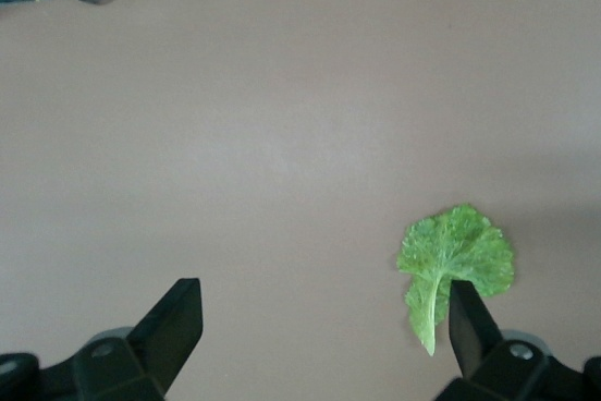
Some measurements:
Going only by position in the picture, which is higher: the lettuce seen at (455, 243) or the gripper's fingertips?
the lettuce seen at (455, 243)
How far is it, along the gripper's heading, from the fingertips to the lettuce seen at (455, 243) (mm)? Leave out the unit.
326
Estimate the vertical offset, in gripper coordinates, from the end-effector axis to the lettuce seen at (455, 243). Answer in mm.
down: 84
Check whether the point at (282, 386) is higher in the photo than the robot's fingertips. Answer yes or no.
no
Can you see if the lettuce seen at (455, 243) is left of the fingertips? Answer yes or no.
no
